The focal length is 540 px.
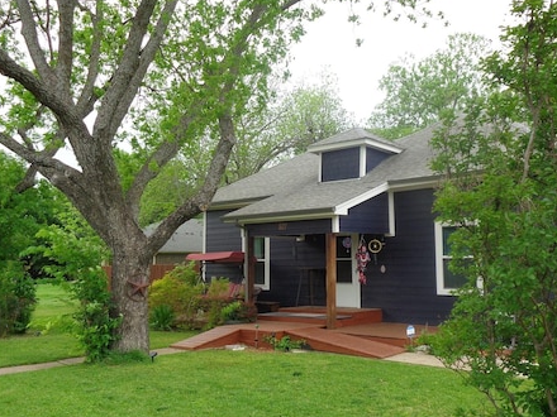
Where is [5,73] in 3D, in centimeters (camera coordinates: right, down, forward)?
(-394, -195, 793)

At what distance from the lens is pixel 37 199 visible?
43.4 ft

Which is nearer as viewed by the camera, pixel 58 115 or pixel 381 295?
pixel 58 115

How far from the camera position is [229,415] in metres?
5.59

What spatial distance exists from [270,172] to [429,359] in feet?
33.4

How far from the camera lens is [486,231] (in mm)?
2878

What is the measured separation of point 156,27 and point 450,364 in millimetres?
7675

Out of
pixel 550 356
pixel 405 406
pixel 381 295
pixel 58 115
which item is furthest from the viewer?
pixel 381 295

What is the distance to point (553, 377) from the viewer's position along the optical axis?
2.84 metres

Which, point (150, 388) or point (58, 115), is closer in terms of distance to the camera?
point (150, 388)

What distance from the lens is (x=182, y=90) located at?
9.68 meters

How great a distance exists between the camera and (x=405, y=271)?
11.7m

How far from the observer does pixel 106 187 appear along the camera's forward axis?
8746mm

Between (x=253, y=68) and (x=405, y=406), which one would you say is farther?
(x=253, y=68)

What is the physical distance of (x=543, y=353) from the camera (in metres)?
2.89

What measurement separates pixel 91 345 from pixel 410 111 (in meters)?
31.7

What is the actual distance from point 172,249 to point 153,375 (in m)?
20.7

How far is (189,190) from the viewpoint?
107 ft

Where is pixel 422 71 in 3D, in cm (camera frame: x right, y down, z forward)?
(955, -912, 3586)

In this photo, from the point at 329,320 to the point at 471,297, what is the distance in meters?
8.30

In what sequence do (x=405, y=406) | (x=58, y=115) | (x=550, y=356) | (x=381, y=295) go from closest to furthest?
(x=550, y=356)
(x=405, y=406)
(x=58, y=115)
(x=381, y=295)

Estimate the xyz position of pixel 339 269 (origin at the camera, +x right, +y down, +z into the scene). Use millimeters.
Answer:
(1473, 1471, 12994)

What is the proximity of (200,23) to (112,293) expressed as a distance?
4.89 metres
